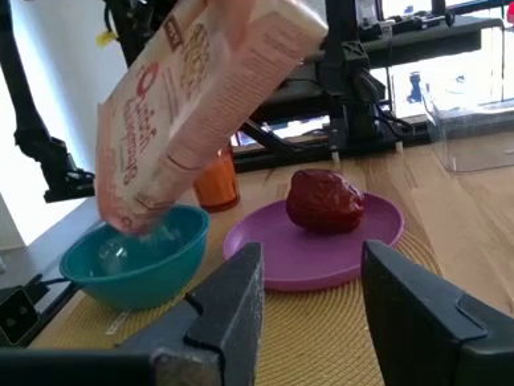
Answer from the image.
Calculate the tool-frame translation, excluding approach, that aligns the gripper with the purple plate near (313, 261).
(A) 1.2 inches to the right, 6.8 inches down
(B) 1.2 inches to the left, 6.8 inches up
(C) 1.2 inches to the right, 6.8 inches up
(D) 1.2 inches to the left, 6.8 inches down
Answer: A
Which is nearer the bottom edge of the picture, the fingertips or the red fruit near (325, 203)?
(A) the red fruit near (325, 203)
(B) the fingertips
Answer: B
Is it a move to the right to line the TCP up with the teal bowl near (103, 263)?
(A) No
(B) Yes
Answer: A
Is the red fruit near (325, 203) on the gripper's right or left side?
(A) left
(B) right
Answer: B
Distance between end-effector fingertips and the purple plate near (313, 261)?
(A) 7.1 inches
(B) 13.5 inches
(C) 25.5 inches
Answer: B
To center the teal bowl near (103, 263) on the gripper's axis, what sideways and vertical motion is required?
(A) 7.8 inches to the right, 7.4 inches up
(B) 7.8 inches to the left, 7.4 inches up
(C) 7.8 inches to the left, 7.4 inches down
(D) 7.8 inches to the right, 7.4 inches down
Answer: C
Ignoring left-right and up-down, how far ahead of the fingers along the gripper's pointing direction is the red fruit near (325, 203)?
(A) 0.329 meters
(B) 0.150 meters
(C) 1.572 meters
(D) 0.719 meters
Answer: A
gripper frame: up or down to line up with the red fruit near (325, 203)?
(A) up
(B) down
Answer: B
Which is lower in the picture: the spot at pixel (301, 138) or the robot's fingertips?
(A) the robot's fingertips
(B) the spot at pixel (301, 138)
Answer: A
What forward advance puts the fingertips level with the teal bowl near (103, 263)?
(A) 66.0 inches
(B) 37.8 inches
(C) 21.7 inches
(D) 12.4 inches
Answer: D
